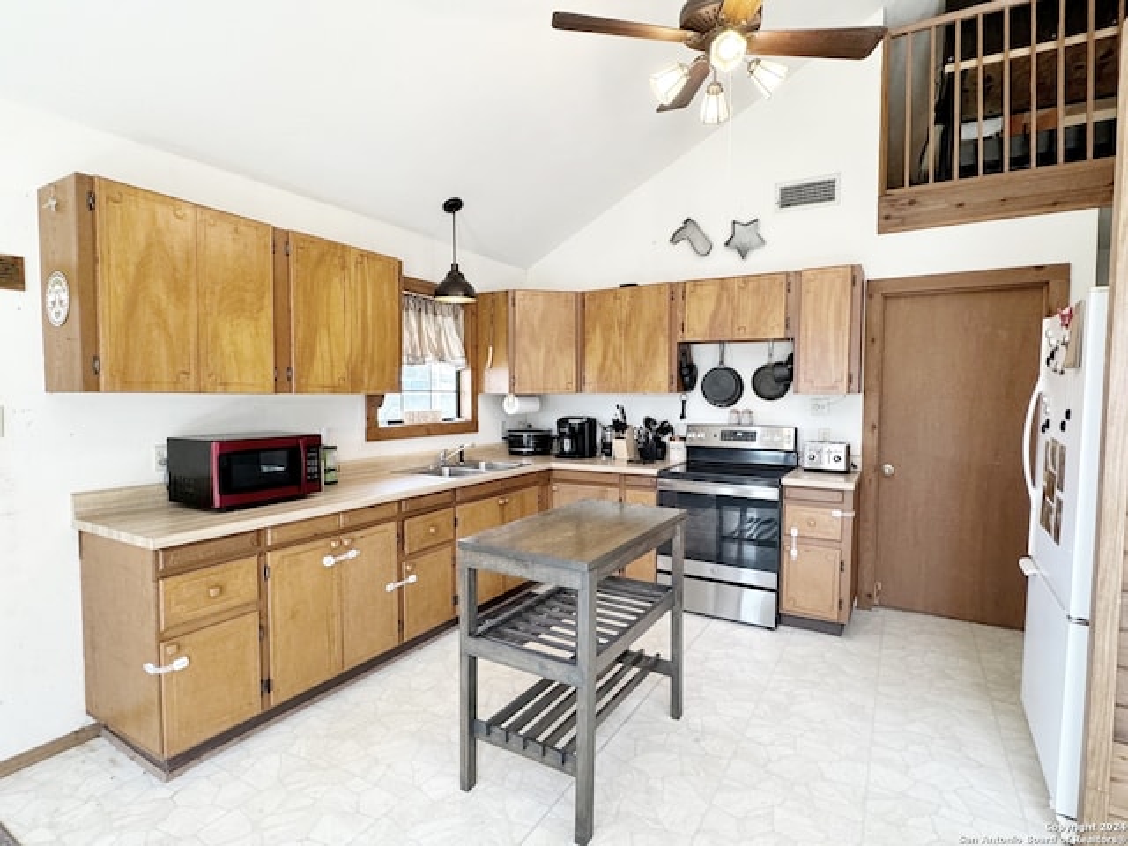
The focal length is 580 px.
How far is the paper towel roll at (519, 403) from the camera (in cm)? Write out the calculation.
Opposite edges: (501, 404), (541, 404)
True span ~ 32.5 cm
Span in the image = 541 - 501 = 40 px
Depth = focal length * true span / span in the image = 580 * 32.5 / 40 = 471.2 cm
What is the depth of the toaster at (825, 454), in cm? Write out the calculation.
Opposite edges: (801, 454), (850, 458)
True span ~ 31.7 cm
Span in the image = sqrt((850 - 801)**2 + (458 - 454)**2) = 49 px
Depth = focal length * true span / span in the image = 580 * 31.7 / 49 = 375.2 cm
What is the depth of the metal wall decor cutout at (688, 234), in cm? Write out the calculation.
Opposite edges: (672, 232), (712, 249)
True span ~ 31.7 cm
Span in the image = sqrt((712 - 672)**2 + (249 - 232)**2) = 43 px
Depth = focal length * true span / span in the image = 580 * 31.7 / 43 = 427.6 cm
